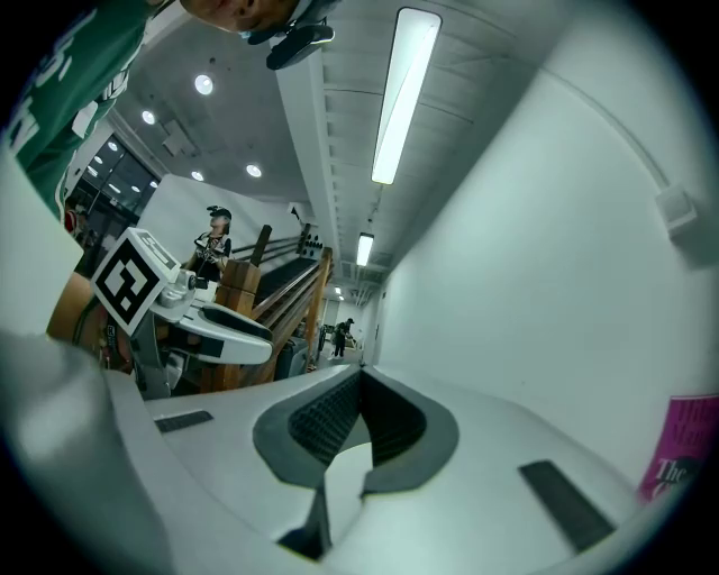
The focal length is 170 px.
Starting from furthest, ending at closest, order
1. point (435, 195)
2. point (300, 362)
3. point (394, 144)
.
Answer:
point (300, 362) > point (435, 195) > point (394, 144)

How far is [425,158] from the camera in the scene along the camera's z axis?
4.134ft

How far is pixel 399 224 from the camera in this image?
2.314 meters

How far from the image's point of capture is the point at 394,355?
1982 millimetres

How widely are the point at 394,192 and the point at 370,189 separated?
0.933 feet

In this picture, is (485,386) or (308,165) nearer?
(485,386)

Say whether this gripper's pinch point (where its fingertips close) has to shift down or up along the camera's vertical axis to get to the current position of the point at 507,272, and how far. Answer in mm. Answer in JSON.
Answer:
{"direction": "up", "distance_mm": 104}

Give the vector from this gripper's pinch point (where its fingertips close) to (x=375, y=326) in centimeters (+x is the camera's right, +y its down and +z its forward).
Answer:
(35.4, 93.5, 383.5)

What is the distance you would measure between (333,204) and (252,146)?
244.1 cm

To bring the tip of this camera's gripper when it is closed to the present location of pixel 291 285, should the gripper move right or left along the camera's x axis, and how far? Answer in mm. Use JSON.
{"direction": "left", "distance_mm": 702}

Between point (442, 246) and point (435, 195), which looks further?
point (435, 195)

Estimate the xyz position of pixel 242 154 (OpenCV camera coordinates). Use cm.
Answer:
(-249.0, -272.9, 258.4)

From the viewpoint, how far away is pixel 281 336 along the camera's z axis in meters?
1.802

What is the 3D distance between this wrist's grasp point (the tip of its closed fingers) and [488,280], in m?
0.843

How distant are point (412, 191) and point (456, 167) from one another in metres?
0.629

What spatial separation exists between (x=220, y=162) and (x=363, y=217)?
3737 mm

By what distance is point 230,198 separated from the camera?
2056mm

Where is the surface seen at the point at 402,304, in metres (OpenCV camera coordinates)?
(0.536, 0.262, 2.141)

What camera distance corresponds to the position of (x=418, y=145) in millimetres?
1148

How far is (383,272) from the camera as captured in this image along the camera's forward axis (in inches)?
145.18

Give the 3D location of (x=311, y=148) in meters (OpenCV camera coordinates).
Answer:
(-0.417, -1.149, 1.177)

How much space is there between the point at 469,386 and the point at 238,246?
3473 millimetres

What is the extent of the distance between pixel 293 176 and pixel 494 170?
3.866m

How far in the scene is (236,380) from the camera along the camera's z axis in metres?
0.841

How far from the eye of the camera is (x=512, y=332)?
1.605 ft

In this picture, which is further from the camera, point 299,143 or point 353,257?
point 353,257

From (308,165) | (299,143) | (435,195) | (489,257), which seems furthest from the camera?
(435,195)
